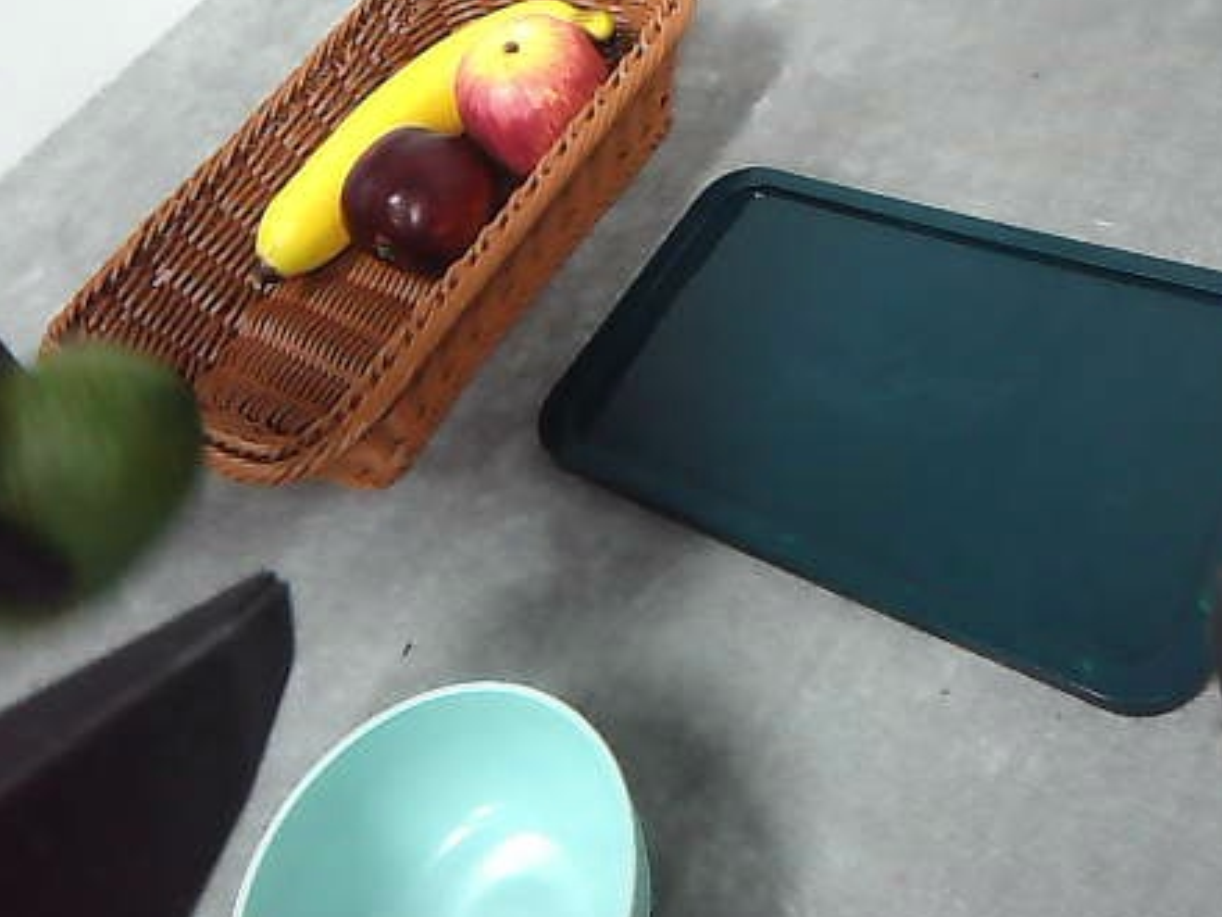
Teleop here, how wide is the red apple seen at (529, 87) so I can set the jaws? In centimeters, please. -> 6.9 centimeters
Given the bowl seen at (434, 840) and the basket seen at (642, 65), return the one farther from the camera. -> the basket
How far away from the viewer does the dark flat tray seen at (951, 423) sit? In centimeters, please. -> 44.7 centimeters
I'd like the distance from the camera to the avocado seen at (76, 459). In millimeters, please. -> 281 millimeters
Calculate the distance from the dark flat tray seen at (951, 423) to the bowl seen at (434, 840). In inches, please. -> 8.6 inches
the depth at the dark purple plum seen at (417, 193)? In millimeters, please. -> 527 millimeters
